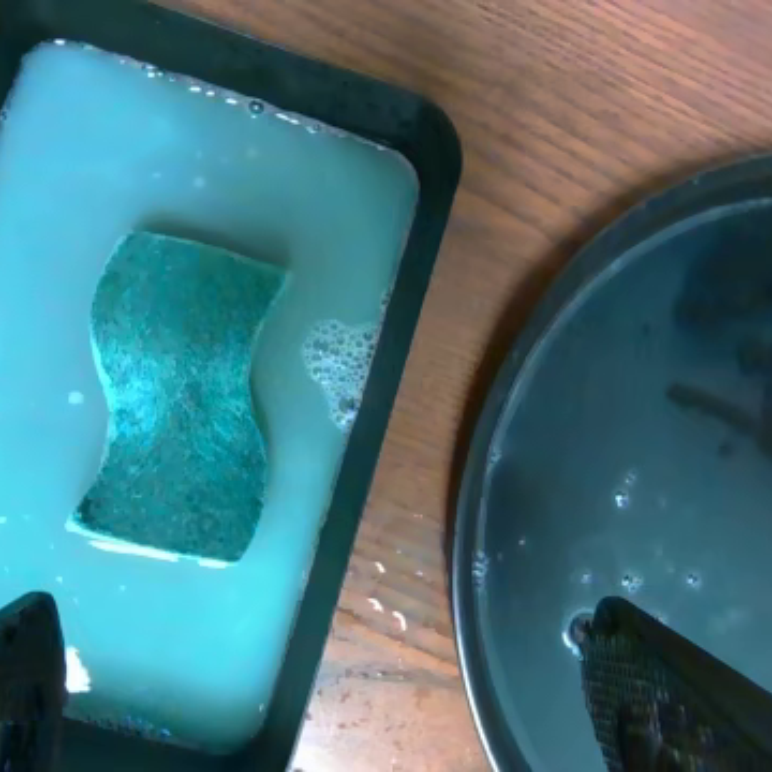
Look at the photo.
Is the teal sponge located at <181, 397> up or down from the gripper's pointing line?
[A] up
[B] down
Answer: [B]
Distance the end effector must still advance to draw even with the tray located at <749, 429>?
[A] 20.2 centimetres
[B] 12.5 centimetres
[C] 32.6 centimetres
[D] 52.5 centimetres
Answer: [A]
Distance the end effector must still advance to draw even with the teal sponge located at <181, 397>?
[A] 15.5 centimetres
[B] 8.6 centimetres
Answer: [A]
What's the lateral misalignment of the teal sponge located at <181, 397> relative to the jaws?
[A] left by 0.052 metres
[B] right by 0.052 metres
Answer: [A]
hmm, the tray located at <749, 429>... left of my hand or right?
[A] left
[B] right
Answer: [B]
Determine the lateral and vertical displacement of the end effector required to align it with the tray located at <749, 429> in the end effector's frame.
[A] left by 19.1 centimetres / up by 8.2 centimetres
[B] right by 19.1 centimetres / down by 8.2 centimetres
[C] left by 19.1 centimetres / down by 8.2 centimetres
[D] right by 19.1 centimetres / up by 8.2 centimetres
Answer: [B]
